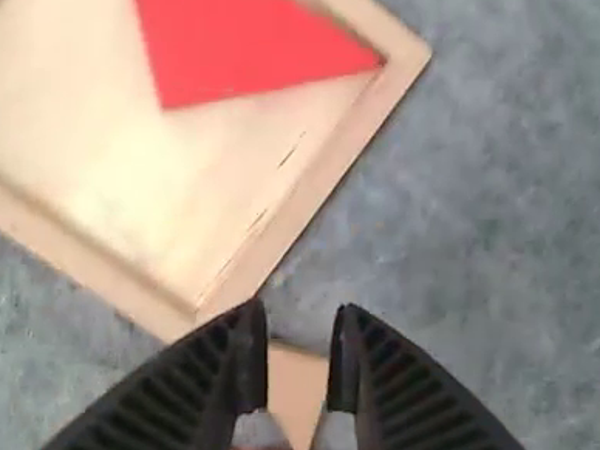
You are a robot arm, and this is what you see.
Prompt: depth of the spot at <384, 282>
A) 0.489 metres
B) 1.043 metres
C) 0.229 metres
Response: C

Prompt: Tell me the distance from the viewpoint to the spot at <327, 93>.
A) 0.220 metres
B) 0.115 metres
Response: A

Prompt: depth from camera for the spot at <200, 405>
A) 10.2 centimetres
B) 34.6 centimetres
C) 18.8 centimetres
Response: A

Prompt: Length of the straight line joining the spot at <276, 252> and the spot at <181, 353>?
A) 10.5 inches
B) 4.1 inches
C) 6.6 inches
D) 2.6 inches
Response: B

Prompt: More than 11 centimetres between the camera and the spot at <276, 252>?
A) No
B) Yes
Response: B

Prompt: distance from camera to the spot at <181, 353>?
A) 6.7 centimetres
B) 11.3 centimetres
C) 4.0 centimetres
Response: B

